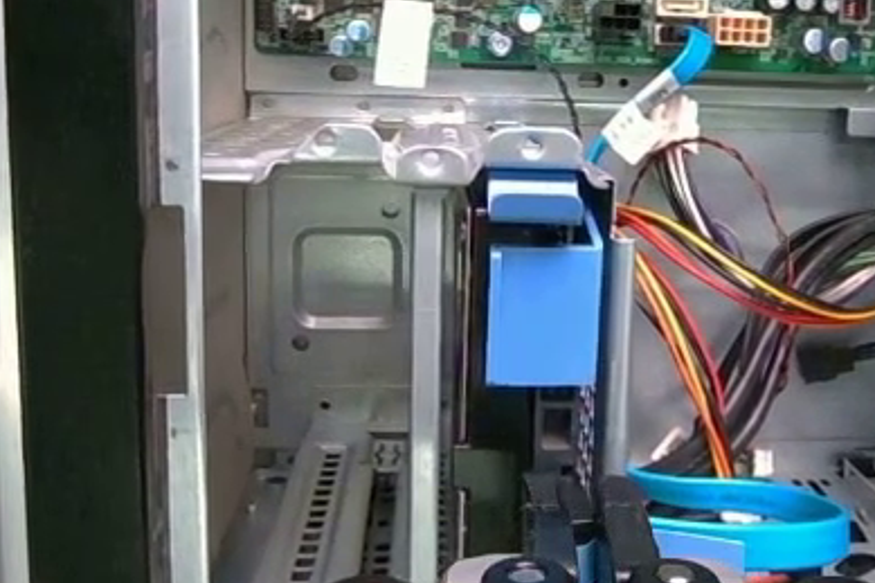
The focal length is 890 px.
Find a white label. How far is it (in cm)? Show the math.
Pixel: (403, 37)
Endpoints: (399, 85), (409, 1)
Size in the image = sqrt((409 - 399)**2 + (85 - 1)**2) = 85 px
True size ~ 2.3 cm
Distance = focal length * true size / size in the image = 890 * 2.3 / 85 = 24.1 cm
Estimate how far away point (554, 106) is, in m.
0.30
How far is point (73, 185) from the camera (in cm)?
13.7
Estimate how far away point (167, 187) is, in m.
0.14
